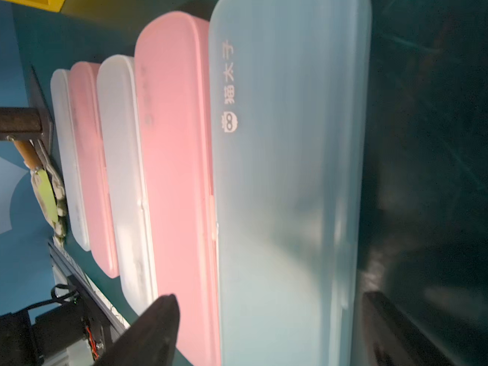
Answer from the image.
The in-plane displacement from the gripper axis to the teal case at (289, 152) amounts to 0.009 m to the right and 0.048 m up.
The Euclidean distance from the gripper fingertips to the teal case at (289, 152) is 0.057 m.
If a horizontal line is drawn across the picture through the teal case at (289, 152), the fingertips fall below it.
